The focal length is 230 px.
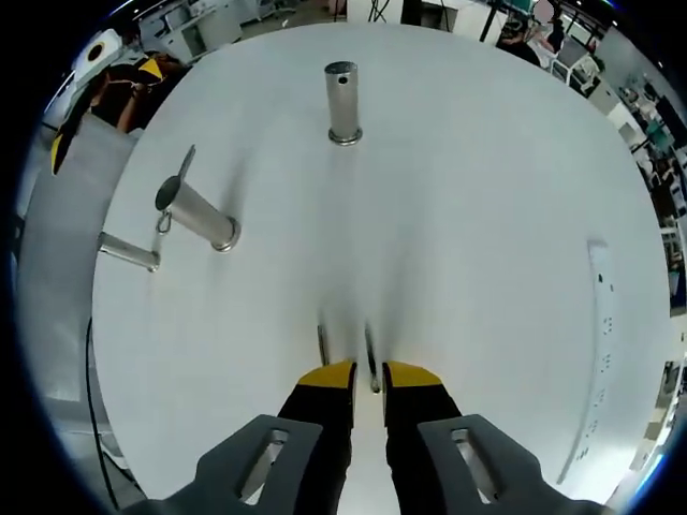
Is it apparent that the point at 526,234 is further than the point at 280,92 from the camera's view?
No

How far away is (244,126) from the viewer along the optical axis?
169mm

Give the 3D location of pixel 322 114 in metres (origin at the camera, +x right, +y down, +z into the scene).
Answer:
(-0.031, -0.131, 0.169)

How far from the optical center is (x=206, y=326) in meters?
0.127

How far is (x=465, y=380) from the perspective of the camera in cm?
12.0

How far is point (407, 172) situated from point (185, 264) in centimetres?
18.1

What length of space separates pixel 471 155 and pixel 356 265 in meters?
0.135

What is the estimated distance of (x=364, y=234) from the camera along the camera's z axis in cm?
14.2

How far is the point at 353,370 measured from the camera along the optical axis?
0.098 meters

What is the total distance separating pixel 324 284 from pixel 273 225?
53 mm

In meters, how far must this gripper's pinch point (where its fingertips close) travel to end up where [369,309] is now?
0.035

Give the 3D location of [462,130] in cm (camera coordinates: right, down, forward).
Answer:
(9.5, -12.0, 16.6)

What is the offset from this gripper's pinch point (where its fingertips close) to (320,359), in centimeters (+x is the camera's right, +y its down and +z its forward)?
(-2.6, -0.5, -0.2)

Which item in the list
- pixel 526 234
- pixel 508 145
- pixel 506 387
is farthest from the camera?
pixel 508 145

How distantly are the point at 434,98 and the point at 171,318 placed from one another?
1.009ft

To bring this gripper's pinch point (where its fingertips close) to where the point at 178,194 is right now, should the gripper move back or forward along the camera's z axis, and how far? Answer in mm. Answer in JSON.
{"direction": "back", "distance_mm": 46}

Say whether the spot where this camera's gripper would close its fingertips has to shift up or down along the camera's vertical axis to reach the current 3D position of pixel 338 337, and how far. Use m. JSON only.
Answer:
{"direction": "up", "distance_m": 0.018}

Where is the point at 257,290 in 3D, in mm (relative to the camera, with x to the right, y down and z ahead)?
(-63, 17, 134)

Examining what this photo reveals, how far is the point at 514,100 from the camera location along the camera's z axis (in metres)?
0.189

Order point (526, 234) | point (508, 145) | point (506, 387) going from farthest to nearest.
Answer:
point (508, 145), point (526, 234), point (506, 387)

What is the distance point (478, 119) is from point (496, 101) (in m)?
0.069

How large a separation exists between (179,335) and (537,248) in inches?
11.13

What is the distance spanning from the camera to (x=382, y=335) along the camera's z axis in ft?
0.419

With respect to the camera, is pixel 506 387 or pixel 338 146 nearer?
pixel 506 387

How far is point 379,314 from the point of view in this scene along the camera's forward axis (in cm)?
13.0

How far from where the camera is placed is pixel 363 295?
0.436 ft

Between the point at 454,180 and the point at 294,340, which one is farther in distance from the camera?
the point at 454,180
